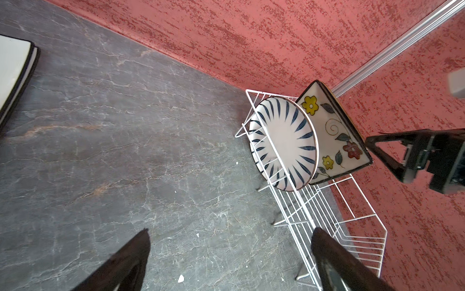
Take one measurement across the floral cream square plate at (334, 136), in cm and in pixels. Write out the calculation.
True size ≈ 21.7 cm
Edges: (304, 91), (342, 175)
Apparent size = sqrt((342 - 304)^2 + (175 - 91)^2) = 92 px
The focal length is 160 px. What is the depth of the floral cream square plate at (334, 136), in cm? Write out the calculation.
Distance from the camera = focal length * true size / apparent size = 160 * 21.7 / 92 = 37.7 cm
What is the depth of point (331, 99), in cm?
36.8
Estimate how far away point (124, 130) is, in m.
0.295
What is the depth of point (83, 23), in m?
0.347
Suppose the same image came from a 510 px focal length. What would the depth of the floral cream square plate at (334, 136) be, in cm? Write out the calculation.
Distance from the camera = focal length * true size / apparent size = 510 * 21.7 / 92 = 120.3 cm
